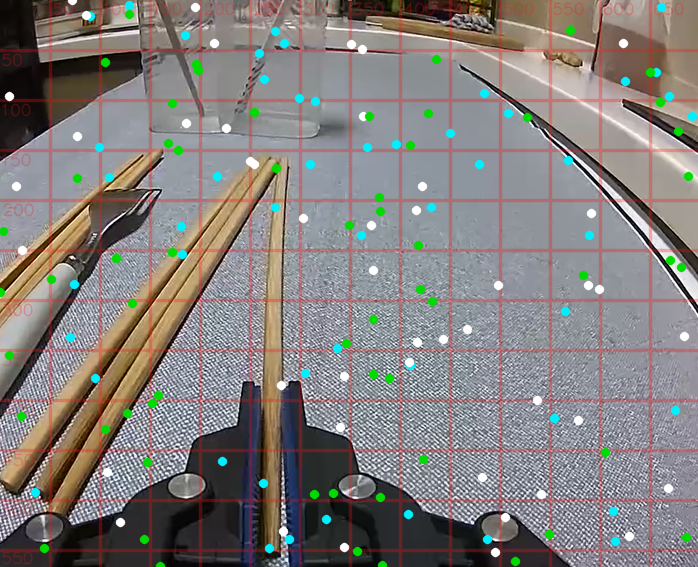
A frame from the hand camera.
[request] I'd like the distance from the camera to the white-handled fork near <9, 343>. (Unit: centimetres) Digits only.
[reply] 12
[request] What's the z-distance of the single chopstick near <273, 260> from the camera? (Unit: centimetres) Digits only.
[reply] 19
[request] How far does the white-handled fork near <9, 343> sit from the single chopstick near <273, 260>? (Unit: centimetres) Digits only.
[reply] 11
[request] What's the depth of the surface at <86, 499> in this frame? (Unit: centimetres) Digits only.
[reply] 9
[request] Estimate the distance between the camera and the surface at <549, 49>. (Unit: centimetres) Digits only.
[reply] 81
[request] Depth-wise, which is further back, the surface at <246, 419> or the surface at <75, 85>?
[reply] surface at <75, 85>
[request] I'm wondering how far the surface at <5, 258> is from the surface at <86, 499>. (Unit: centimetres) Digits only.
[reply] 14
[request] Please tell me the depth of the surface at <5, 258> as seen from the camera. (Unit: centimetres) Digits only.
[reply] 17
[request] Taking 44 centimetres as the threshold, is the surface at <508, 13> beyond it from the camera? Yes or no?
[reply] Yes
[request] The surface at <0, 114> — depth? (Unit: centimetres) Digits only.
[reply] 72
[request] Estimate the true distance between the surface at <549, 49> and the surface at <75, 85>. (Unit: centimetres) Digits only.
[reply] 98
